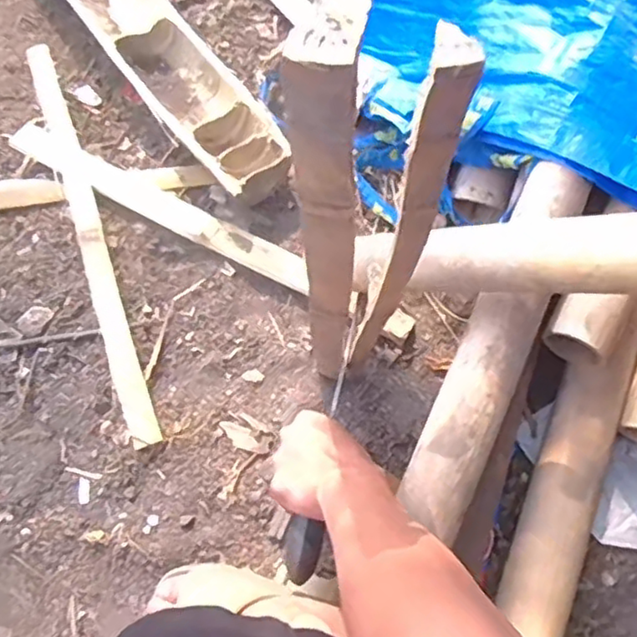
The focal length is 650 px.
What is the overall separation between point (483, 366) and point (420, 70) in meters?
0.404

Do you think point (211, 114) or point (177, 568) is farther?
point (211, 114)

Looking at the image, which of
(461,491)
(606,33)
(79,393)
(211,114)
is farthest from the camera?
(211,114)

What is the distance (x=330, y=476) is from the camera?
1.641 feet

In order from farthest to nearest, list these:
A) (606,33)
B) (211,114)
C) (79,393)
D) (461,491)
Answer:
(211,114)
(79,393)
(606,33)
(461,491)

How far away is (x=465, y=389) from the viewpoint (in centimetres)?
54.9

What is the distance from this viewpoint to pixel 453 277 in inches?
21.38

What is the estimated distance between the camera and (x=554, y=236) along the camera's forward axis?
0.483 metres

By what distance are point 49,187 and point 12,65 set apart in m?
0.210

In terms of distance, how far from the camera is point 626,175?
593 mm

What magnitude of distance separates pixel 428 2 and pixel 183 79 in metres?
0.316

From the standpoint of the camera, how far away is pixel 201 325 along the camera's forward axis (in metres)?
0.746

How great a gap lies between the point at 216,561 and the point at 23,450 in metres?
0.240

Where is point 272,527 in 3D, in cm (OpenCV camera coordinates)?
(-4.7, 21.2, 66.4)

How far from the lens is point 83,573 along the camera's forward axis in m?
0.652

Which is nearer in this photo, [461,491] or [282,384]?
[461,491]

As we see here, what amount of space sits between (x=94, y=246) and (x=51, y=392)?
16.9 centimetres

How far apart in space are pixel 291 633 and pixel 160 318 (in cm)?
40.1

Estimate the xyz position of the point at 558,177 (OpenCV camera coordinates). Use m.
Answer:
(0.225, -0.132, 0.613)

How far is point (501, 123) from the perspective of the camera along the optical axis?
64.8 cm

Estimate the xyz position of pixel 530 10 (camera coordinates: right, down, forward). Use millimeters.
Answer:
(216, -313, 665)

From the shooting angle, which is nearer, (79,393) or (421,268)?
(421,268)

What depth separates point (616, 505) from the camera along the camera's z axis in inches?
25.59
